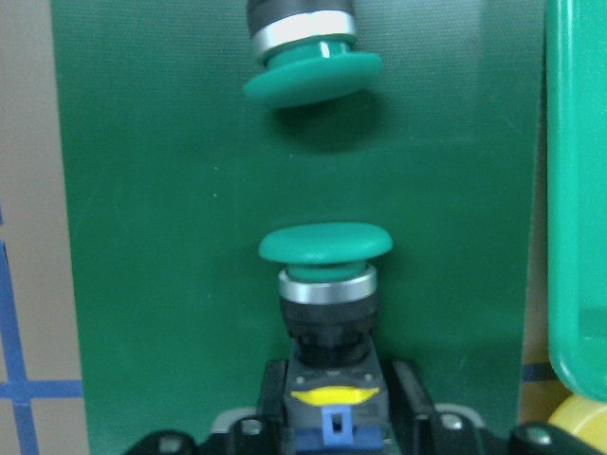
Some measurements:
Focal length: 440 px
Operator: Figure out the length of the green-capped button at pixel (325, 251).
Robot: I make the green-capped button at pixel (325, 251) about 3.8 cm.
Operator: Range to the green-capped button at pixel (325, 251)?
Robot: Roughly 12.0 cm from the viewpoint.
